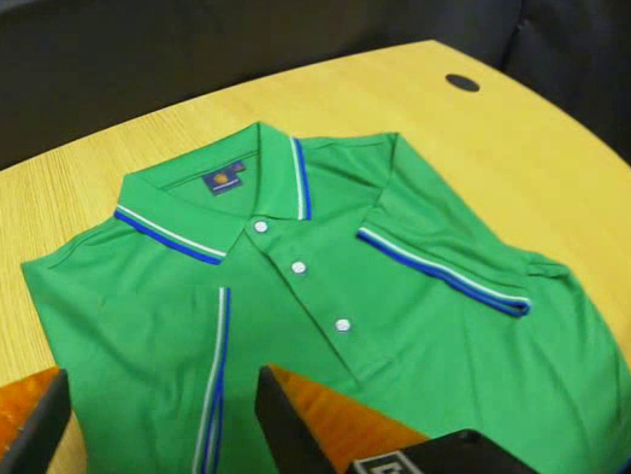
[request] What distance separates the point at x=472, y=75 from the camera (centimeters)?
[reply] about 51.3 cm
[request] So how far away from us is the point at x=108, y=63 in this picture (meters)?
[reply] about 0.290 m
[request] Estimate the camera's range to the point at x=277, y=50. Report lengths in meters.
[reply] about 0.413 m
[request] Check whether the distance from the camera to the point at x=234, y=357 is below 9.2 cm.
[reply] nope
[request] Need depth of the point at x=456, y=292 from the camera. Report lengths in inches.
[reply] about 9.7 in
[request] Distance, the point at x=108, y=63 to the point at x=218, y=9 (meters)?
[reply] about 0.131 m
